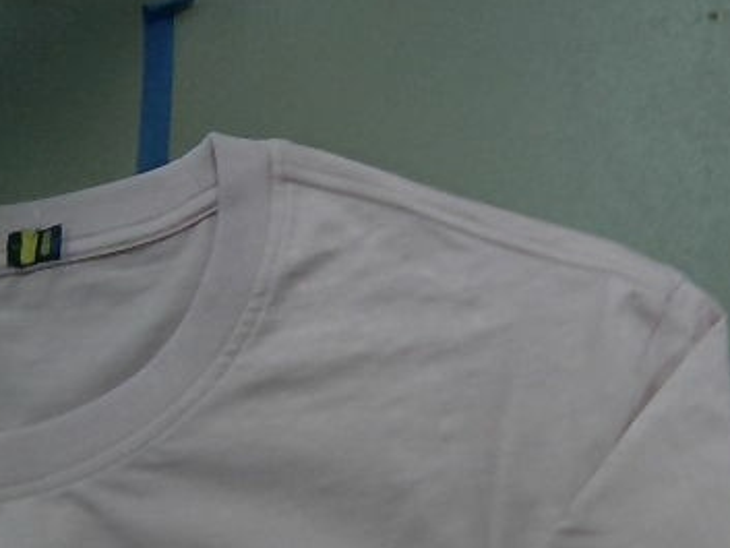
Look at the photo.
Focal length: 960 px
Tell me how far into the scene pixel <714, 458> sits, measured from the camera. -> ~26.1 cm.
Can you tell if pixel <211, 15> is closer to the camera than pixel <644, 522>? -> No.
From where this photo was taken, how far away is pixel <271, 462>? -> ~27.7 cm.
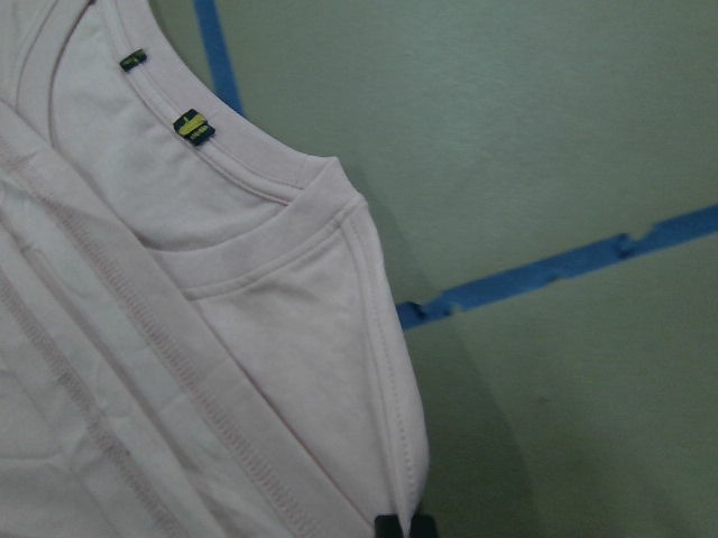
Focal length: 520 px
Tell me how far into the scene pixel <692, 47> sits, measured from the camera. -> ~20.8 cm.
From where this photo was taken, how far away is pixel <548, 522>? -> ~16.8 cm.
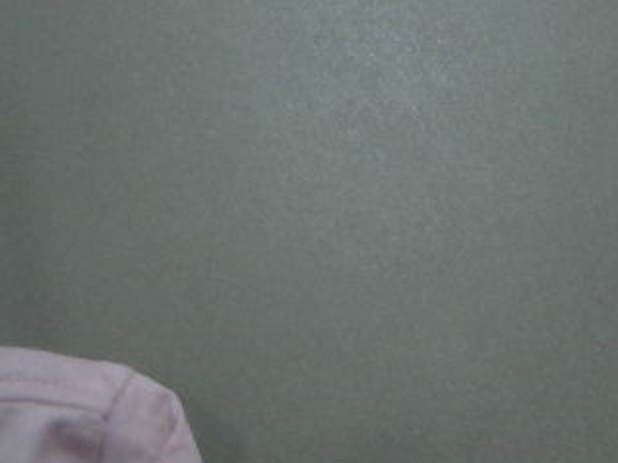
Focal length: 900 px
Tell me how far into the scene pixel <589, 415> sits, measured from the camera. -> ~20.9 cm.
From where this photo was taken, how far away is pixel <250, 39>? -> ~24.0 cm.
